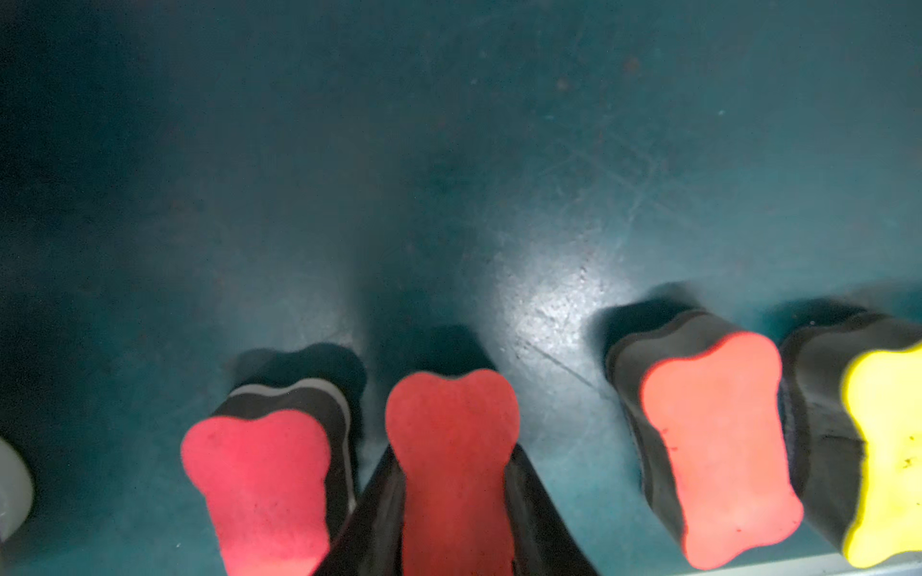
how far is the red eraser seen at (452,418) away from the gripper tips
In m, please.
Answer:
Roughly 0.025 m.
